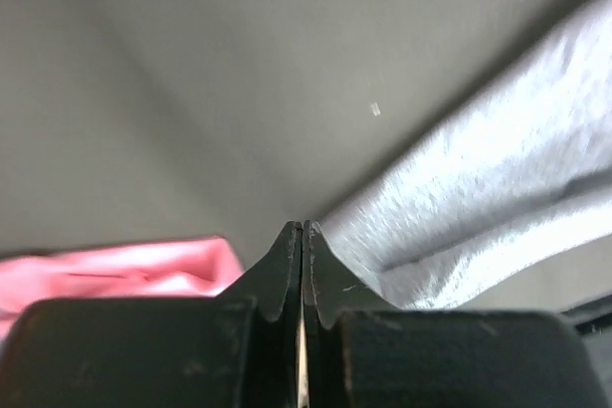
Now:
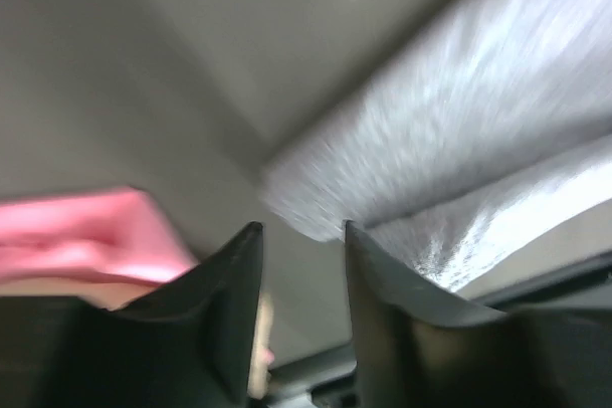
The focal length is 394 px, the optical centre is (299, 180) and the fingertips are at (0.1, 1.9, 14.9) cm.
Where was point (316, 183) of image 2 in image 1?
[351, 235]
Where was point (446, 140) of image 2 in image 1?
[439, 207]
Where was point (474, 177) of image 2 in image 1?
[460, 233]
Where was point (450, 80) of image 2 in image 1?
[440, 168]
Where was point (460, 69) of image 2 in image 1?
[447, 161]
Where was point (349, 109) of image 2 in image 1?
[373, 186]
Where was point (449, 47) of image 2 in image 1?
[438, 147]
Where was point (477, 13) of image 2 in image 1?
[454, 126]
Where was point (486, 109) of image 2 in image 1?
[466, 187]
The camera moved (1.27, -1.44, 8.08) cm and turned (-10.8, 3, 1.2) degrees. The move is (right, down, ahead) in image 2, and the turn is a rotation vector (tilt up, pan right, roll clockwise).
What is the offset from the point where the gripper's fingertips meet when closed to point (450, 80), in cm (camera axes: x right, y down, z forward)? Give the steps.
In image 1: (440, 168)
Lens distortion: small
Without the rotation = (440, 168) rotated by (10.8, -3, -1.2) degrees = (419, 90)
Disparity in x = 419 - 450 = -31 px
Pixels from centre = 419 - 299 = 120 px
Depth = (focal length * move right - pixels from centre * move ahead) / disparity = (394 * 1.27 - 120 * 8.08) / (-31) = (500.38 - 969.6) / (-31) = -469.22 / (-31) = 15.1 cm
Right of the camera = (x - centre x) * depth / focal length = (450 - 299) * 15.1 / 394 = 5.8 cm
Down from the camera = (y - centre y) * depth / focal length = (80 - 180) * 15.1 / 394 = -3.8 cm
Offset = (right, down, depth) - fingertips = (5.8, -3.8, 15.1) - (0.1, 1.9, 14.9) = (5.7, -5.7, 0.2) cm
Would closing now pinch that exact spot? no
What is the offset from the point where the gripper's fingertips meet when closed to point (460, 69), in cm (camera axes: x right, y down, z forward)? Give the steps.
In image 1: (447, 161)
Lens distortion: small
Without the rotation = (447, 161) rotated by (10.8, -3, -1.2) degrees = (426, 83)
Disparity in x = 426 - 460 = -34 px
Pixels from centre = 426 - 299 = 127 px
Depth = (focal length * move right - pixels from centre * move ahead) / disparity = (394 * 1.27 - 127 * 8.08) / (-34) = (500.38 - 1026.16) / (-34) = -525.78 / (-34) = 15.5 cm
Right of the camera = (x - centre x) * depth / focal length = (460 - 299) * 15.5 / 394 = 6.3 cm
Down from the camera = (y - centre y) * depth / focal length = (69 - 180) * 15.5 / 394 = -4.4 cm
Offset = (right, down, depth) - fingertips = (6.3, -4.4, 15.5) - (0.1, 1.9, 14.9) = (6.2, -6.3, 0.6) cm
Would closing now pinch that exact spot? no
